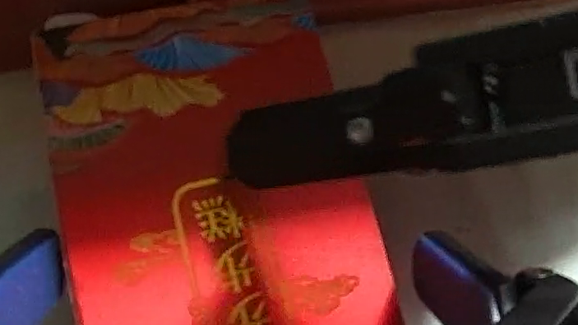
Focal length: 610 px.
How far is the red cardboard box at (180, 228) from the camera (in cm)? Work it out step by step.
Physical span ≈ 7.6 cm
Edge pixels: (65, 253), (365, 189)
Span in the image = √((365 − 65)² + (253 − 189)²) = 307 px
Distance = focal length × physical span ÷ span in the image = 610 × 7.6 ÷ 307 = 15.1 cm
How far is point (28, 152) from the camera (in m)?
0.192
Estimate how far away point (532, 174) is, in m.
0.205
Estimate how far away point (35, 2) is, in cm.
17.0
